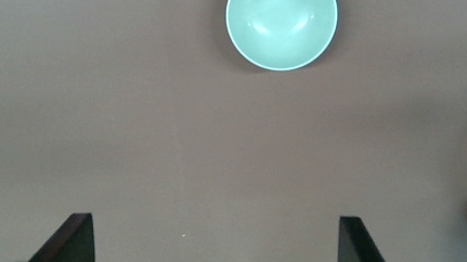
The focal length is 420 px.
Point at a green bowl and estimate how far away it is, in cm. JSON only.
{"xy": [282, 3], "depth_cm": 55.6}
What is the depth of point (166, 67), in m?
0.585
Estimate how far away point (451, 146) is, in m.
0.606
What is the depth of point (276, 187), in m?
0.627
